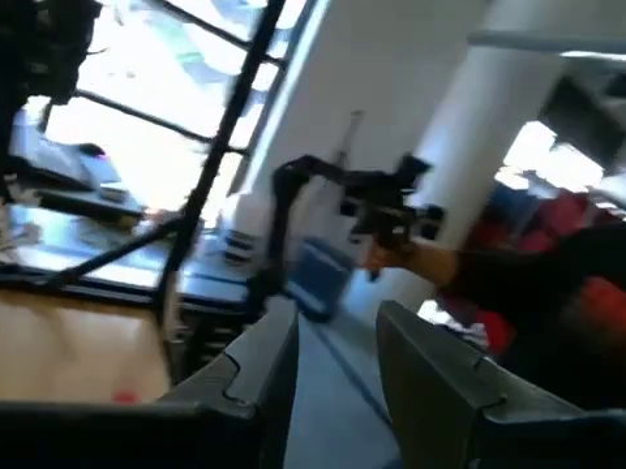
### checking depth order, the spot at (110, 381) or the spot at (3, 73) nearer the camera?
the spot at (3, 73)

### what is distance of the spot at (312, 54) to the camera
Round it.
133 in

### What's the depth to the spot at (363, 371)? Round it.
116 in

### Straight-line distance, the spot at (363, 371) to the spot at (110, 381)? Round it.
97 in

